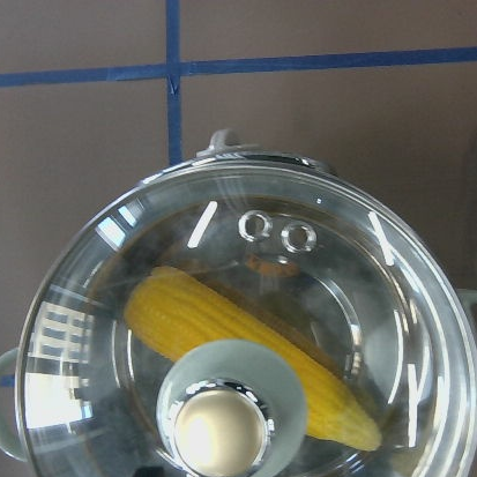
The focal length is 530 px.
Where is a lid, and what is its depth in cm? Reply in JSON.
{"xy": [319, 432], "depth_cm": 32.8}
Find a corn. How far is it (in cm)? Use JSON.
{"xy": [174, 314], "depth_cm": 32.3}
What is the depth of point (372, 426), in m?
0.336
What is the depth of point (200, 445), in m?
0.214
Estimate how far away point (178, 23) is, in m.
0.396
